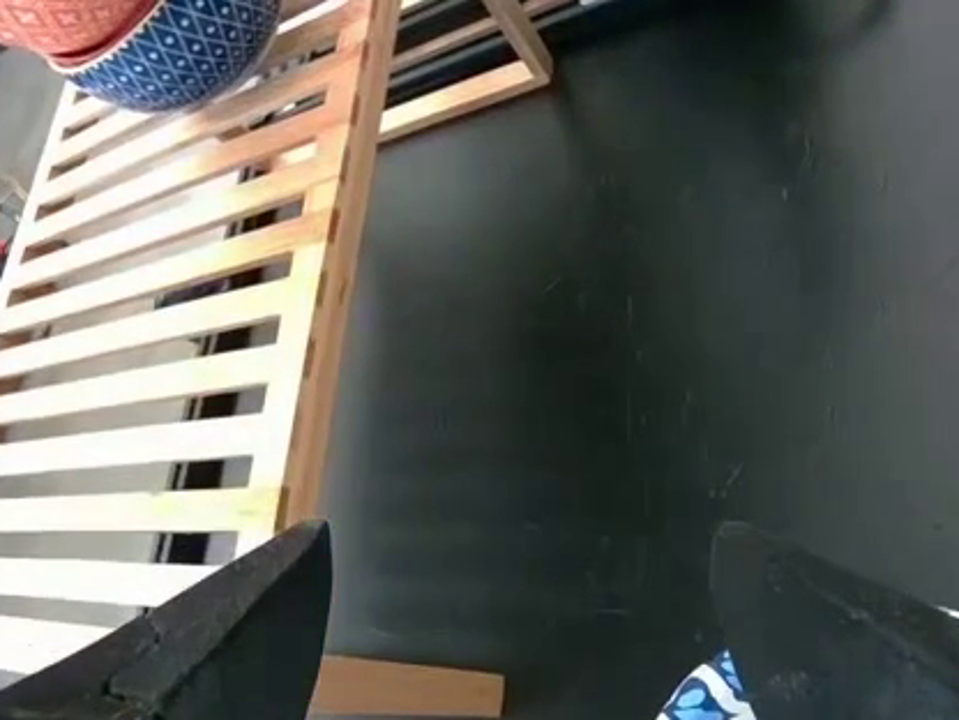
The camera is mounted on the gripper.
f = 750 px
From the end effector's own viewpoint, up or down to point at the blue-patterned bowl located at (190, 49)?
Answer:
Up
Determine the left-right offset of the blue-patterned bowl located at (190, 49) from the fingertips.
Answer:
Left: 0.117m
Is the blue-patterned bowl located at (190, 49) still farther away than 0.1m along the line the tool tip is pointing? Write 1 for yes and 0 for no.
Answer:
1
